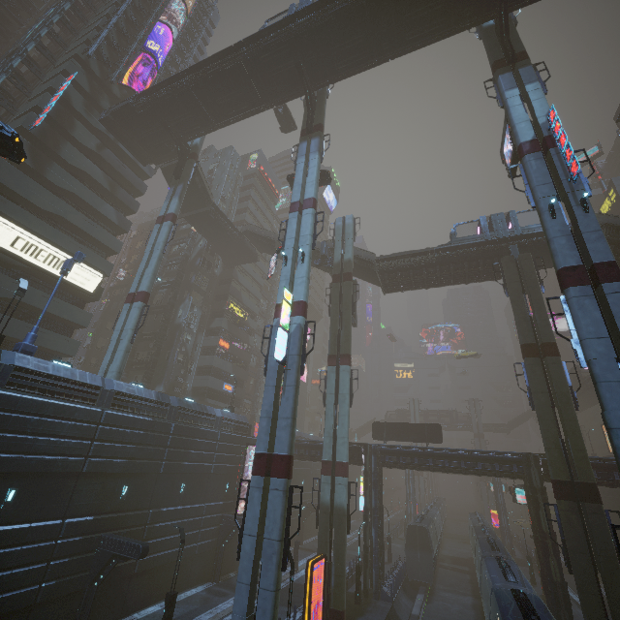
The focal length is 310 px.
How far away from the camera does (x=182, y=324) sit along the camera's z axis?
41625 mm

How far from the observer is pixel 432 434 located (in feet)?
113

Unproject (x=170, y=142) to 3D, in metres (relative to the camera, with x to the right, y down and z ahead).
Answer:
(-15.88, -19.09, 35.41)

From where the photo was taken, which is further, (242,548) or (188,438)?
(188,438)

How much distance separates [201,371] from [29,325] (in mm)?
21544

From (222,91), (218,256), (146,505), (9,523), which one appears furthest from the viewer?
(218,256)

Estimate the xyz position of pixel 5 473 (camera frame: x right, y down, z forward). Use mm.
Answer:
(-15280, 8186, 15547)

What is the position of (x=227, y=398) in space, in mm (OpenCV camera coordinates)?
(-12474, 13350, 46688)

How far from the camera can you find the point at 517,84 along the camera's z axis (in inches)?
844

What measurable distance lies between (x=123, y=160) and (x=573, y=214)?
146ft

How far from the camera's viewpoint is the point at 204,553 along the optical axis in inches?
1059

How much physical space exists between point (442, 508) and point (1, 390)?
75.3 meters

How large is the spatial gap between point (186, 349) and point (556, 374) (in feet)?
129

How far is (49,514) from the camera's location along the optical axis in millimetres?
17047

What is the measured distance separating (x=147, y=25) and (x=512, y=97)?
144ft

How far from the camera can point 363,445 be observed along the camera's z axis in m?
31.8

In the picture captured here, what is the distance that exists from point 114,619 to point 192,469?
30.6ft

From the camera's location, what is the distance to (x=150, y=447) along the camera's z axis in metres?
23.0

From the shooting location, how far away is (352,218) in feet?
118

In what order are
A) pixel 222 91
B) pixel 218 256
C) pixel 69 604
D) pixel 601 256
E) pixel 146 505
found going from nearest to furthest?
pixel 601 256 < pixel 69 604 < pixel 146 505 < pixel 222 91 < pixel 218 256

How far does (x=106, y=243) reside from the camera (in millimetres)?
33500

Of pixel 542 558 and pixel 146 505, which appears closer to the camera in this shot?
pixel 146 505

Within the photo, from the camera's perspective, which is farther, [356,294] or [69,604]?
[356,294]
